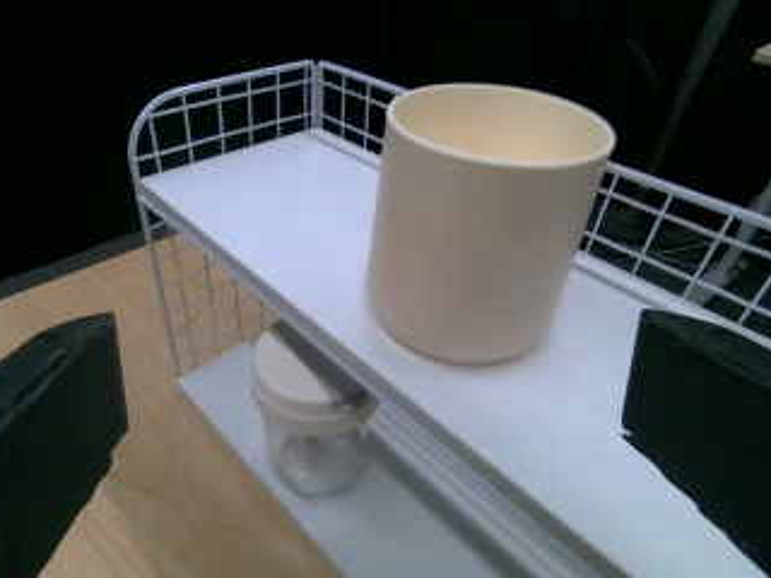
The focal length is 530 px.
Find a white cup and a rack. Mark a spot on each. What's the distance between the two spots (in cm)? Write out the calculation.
White cup: pixel (485, 177), depth ≈ 16.4 cm
Rack: pixel (507, 487), depth ≈ 17.6 cm
Gap across the image ≈ 10.3 cm
Depth gap = 17.6 - 16.4 = 1.2 cm
Total distance = √(gap across the image² + depth gap²) = √(10.3² + 1.2²) = 10.4 cm
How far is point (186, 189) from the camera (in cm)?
33.3
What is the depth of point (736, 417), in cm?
6.9
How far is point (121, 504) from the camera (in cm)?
37.8
